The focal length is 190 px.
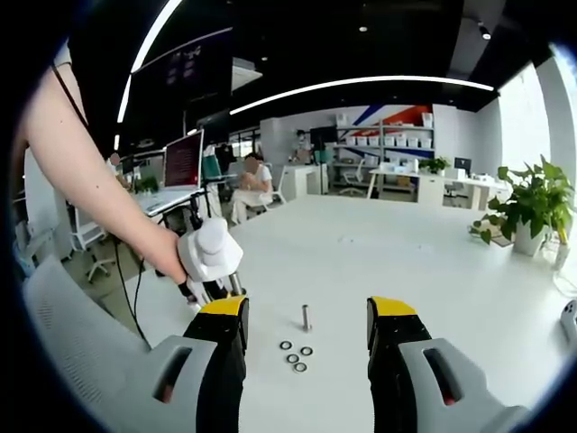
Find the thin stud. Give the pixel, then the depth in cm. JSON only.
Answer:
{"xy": [306, 317], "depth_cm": 27.4}

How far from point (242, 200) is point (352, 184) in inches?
128.89

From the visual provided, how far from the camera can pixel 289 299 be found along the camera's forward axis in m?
0.365

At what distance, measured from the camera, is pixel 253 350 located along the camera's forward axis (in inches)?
9.57

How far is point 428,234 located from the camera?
0.602m

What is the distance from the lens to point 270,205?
2661 millimetres

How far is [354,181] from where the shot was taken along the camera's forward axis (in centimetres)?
480.9

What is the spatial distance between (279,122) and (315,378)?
22.751ft

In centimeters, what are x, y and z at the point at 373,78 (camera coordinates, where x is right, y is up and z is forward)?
(142.7, 276.7, 293.3)

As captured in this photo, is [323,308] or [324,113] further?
[324,113]

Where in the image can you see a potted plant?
(532, 207)

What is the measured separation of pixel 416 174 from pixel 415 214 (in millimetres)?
2216

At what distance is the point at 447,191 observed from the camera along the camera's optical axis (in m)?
3.523

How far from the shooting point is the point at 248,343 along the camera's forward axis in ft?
0.840

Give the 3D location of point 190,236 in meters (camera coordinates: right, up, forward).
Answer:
(-0.143, -0.028, 0.212)

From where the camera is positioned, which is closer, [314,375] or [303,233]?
[314,375]

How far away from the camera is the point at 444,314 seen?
0.837ft

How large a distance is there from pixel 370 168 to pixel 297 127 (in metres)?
2.823

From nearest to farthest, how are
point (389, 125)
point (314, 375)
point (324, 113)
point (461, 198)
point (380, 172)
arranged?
point (314, 375)
point (380, 172)
point (461, 198)
point (389, 125)
point (324, 113)
